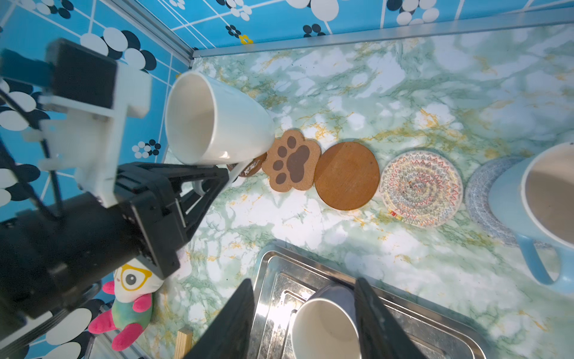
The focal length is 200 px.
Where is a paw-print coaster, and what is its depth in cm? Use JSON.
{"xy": [292, 160], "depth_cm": 38.9}
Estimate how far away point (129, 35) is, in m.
0.517
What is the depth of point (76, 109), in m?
0.125
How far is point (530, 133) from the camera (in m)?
0.263
